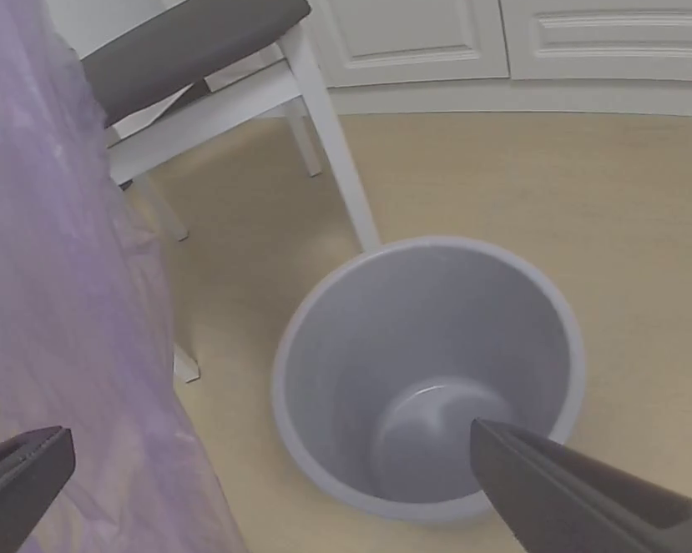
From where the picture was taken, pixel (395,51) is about 82.4 centimetres away.
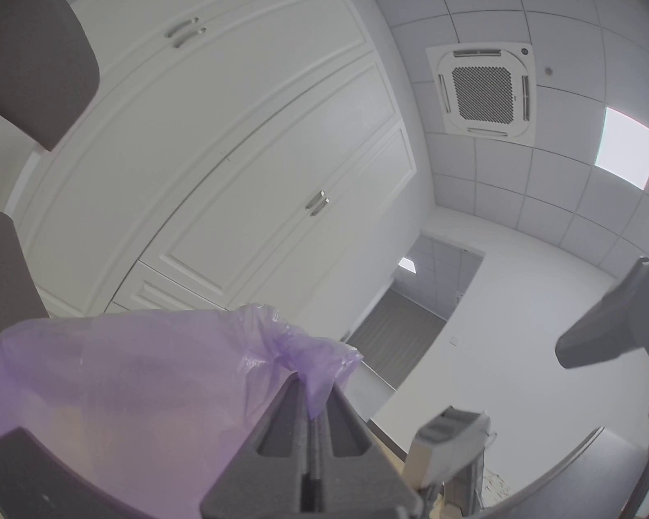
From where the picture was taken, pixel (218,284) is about 76.0 centimetres away.
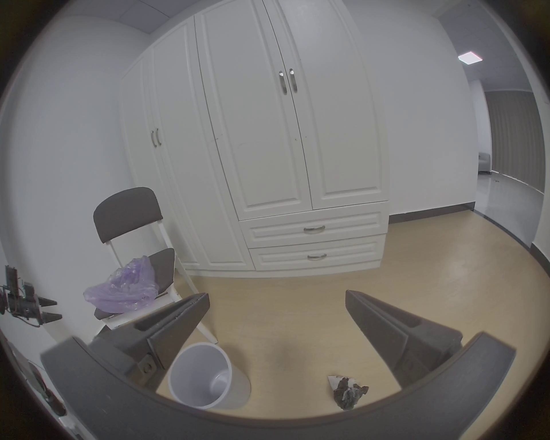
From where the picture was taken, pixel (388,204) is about 62.3 centimetres away.
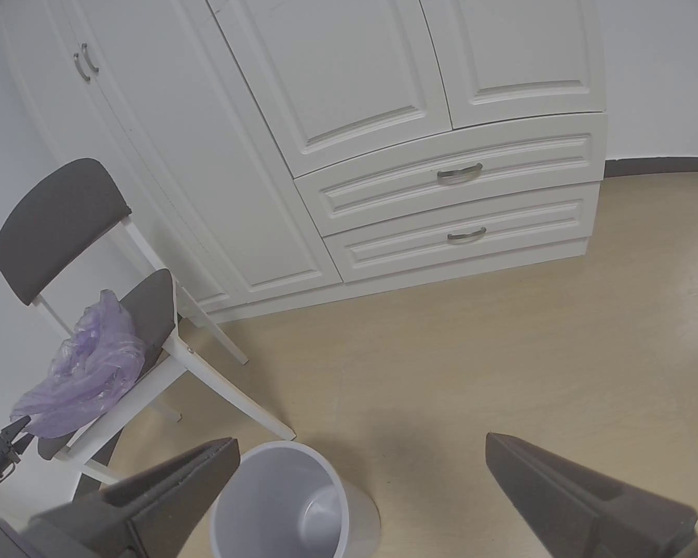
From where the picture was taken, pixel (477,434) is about 46.0 centimetres away.
